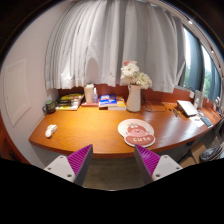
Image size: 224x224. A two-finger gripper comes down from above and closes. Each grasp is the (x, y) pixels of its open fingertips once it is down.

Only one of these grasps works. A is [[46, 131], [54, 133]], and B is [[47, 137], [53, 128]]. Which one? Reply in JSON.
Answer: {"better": "A", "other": "too_narrow"}

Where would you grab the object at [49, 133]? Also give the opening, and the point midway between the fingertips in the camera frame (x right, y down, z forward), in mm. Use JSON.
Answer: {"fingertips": [[45, 134], [53, 135]], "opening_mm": 75, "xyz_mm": [-381, 141, 411]}

